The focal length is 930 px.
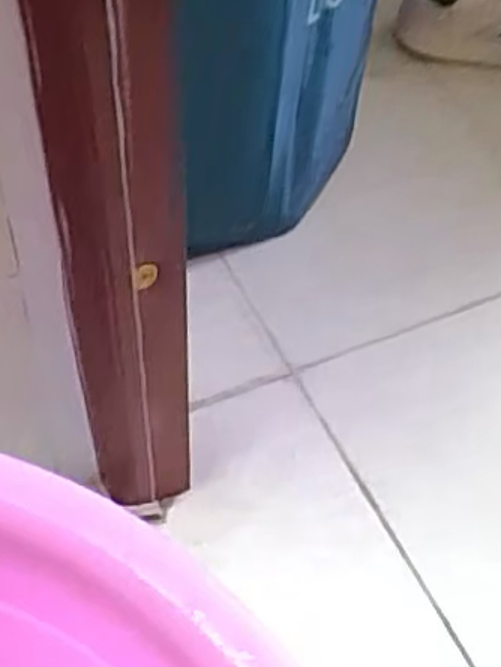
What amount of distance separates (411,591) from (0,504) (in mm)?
434

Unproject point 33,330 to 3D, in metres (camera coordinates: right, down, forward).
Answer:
(-0.121, -0.001, 0.519)

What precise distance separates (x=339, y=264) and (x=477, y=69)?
0.335 m

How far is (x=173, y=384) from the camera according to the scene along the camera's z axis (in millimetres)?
730

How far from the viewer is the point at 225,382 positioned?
75.5 cm

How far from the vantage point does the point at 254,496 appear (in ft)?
2.305

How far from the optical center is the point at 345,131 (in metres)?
0.921

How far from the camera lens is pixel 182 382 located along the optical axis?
741 millimetres

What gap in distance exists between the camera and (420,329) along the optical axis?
31.78 inches

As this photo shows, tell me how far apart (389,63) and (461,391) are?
1.443 ft

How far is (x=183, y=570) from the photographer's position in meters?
0.296

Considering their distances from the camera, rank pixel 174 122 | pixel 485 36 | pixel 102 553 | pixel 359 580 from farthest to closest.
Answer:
pixel 485 36
pixel 174 122
pixel 359 580
pixel 102 553

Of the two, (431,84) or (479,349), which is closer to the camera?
(479,349)

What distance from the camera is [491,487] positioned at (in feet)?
2.366

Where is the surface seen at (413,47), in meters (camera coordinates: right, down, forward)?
(0.166, -0.291, 1.033)

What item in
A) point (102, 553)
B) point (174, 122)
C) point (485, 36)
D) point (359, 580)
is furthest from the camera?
point (485, 36)

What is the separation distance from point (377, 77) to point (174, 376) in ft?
1.552

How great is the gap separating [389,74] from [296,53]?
34.0cm

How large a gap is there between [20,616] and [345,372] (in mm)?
473

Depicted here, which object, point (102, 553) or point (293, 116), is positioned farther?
point (293, 116)

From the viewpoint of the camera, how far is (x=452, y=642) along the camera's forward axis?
0.650 m

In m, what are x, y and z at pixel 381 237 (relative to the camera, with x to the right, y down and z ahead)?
(0.116, -0.083, 0.864)

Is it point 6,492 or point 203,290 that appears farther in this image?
point 203,290
